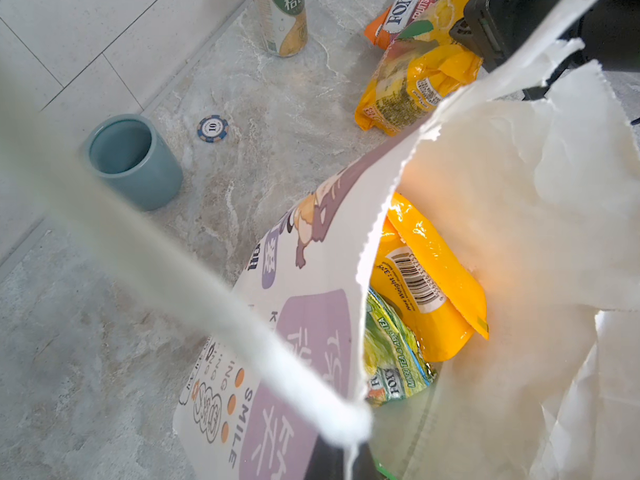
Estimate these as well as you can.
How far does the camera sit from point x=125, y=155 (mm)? 422
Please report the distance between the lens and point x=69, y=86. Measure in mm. 434
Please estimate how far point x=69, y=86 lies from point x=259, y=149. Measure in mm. 231
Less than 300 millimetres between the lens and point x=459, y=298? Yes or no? Yes.
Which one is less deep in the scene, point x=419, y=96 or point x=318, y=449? point x=318, y=449
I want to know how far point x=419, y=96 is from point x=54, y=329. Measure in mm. 460
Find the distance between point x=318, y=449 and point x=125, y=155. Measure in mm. 438
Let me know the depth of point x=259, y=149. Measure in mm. 458
